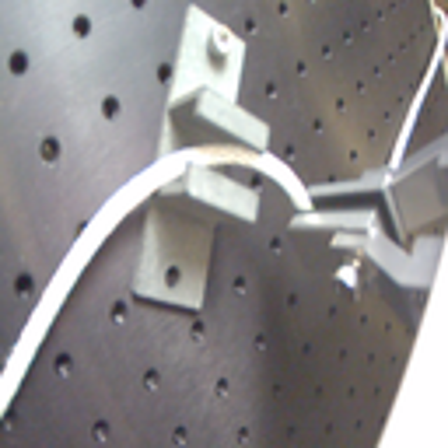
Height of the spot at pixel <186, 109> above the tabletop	0.016 m
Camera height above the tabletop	0.124 m
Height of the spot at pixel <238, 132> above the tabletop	0.028 m
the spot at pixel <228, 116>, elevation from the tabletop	0.028 m
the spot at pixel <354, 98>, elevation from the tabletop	0.000 m
